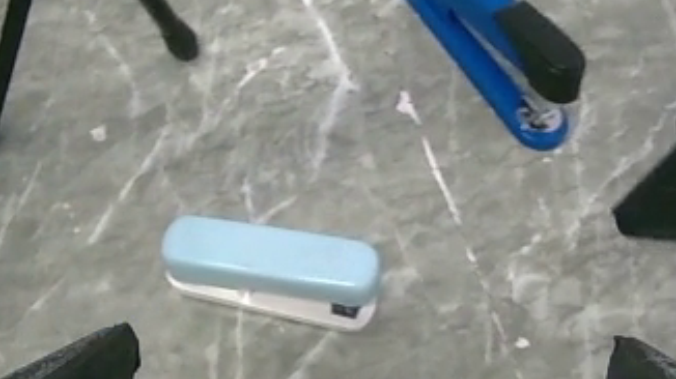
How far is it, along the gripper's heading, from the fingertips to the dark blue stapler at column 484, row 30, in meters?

0.324 m forward.

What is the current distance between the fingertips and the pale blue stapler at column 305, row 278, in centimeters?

23.0 cm.

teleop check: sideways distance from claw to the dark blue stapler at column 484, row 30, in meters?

Probably 0.050 m right.

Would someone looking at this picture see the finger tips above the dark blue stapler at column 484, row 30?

No.

